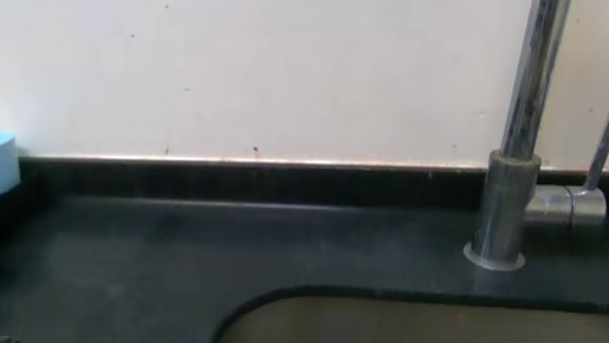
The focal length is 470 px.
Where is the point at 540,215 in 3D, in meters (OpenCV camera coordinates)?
(0.204, 0.039, 0.429)

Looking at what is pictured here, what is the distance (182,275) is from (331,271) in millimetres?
128

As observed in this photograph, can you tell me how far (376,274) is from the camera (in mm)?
395

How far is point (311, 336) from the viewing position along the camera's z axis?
33.7cm

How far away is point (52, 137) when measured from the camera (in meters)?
0.516

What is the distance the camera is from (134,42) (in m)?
0.472

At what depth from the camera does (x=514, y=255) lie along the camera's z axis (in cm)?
41.7

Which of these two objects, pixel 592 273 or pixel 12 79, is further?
pixel 12 79

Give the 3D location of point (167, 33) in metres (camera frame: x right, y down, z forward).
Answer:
(-0.136, -0.136, 0.468)

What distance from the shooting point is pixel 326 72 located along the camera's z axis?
0.475 meters

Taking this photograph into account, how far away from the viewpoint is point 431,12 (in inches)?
17.76

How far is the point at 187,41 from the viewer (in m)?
0.469

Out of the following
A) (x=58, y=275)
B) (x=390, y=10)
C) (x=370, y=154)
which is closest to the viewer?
(x=58, y=275)

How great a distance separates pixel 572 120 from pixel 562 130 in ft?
0.040

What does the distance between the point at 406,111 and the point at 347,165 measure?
0.078 m

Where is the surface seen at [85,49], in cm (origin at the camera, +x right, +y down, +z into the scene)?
(-22.6, -12.6, 47.7)

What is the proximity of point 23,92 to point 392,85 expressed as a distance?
394mm

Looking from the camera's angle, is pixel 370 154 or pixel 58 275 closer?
pixel 58 275

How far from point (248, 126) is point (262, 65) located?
2.54 inches

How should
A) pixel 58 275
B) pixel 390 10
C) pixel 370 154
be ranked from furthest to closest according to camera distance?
1. pixel 370 154
2. pixel 390 10
3. pixel 58 275

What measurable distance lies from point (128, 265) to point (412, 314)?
0.244 metres

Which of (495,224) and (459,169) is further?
(459,169)

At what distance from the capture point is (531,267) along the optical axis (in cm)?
40.7
